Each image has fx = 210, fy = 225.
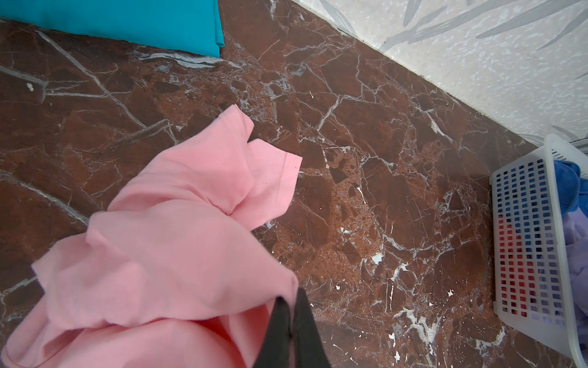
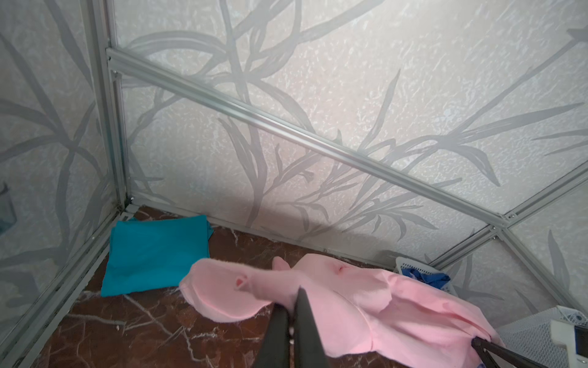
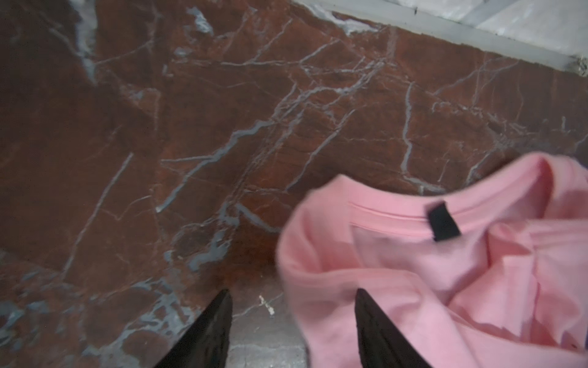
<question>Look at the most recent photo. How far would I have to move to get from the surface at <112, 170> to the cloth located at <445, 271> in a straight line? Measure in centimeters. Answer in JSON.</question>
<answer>{"estimate_cm": 18.5}</answer>
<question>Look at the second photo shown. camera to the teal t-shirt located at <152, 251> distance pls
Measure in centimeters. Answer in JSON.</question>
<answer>{"estimate_cm": 52.3}</answer>
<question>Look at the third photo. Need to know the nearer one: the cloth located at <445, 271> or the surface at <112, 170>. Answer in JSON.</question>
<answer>{"estimate": "surface at <112, 170>"}</answer>
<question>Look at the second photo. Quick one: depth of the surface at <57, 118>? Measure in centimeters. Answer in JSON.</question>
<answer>{"estimate_cm": 37.0}</answer>
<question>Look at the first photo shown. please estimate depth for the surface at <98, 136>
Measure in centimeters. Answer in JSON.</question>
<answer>{"estimate_cm": 22.0}</answer>
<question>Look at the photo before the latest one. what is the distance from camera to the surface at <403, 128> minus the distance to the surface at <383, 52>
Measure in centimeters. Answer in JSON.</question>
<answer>{"estimate_cm": 10.4}</answer>
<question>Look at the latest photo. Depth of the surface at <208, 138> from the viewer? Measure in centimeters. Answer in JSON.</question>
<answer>{"estimate_cm": 10.6}</answer>
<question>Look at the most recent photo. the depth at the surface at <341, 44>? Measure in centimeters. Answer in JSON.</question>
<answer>{"estimate_cm": 12.0}</answer>
